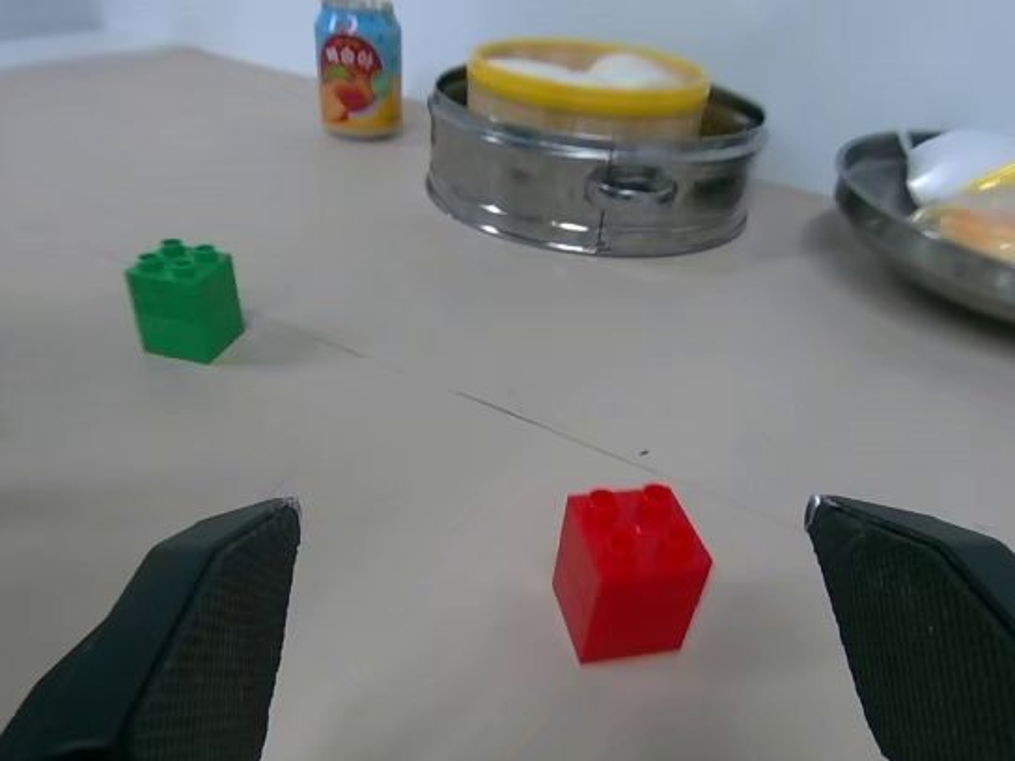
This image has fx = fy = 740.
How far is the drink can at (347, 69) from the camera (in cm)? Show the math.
Actual size ≈ 5.9 cm
Edges: (318, 69), (400, 69)
Apparent size = 400 - 318 = 82 px
Distance = focal length · actual size / apparent size = 740 · 5.9 / 82 = 53.2 cm
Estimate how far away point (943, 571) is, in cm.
7.4
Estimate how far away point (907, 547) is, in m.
0.080
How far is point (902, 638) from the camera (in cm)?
8.0
